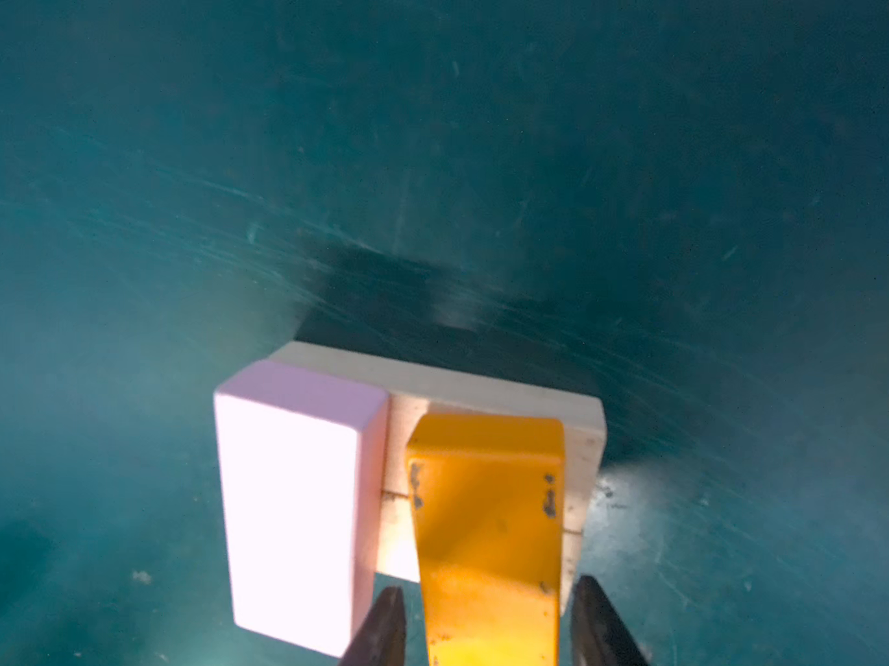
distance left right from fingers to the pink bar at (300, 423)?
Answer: Left by 31 millimeters.
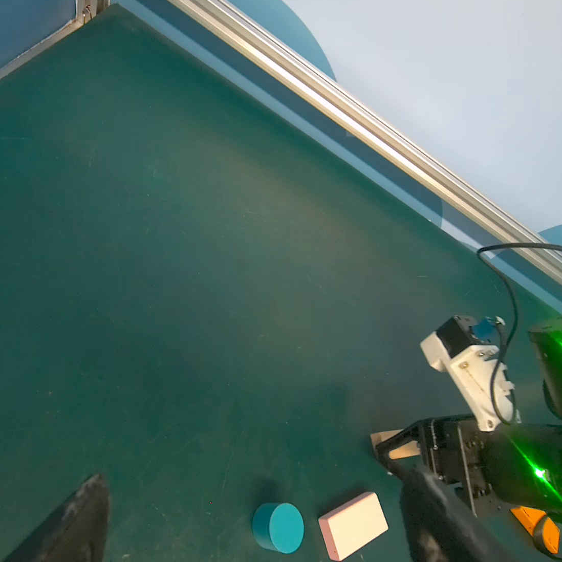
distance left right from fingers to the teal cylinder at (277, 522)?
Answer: Right by 17 millimeters.
